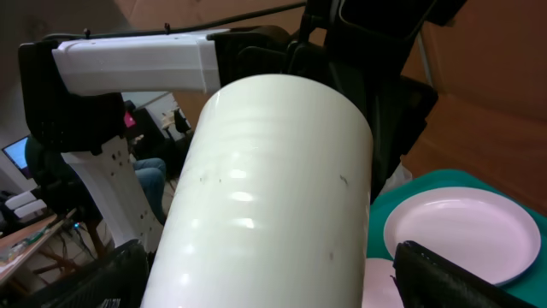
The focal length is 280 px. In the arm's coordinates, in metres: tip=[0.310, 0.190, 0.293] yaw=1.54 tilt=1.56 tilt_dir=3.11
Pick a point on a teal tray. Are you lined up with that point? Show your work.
Teal tray: pixel (526, 287)
Where the gripper would land, going straight down: (270, 254)
Offset right in the image ≈ 0.191 m
Offset up in the image ≈ 0.147 m (measured in the arm's xy plane; from this camera angle, the point appears below the landing spot)
Image right, in the arm's axes = (cos(yaw), sin(yaw)) = (cos(1.54), sin(1.54)) = (0.031, 1.000)
Image up, in the arm's axes = (-sin(yaw), cos(yaw)) = (-1.000, 0.031)
Move = offset right · image right + offset up · image up = 0.191 · (0.031, 1.000) + 0.147 · (-1.000, 0.031) = (-0.141, 0.196) m
Target = tip + move = (0.310, 0.190) + (-0.141, 0.196) = (0.169, 0.386) m
Length of the move = √((-0.141)² + 0.196²) = 0.241 m
Lined up (within 0.02 m)? 0.241 ≥ 0.02, so no
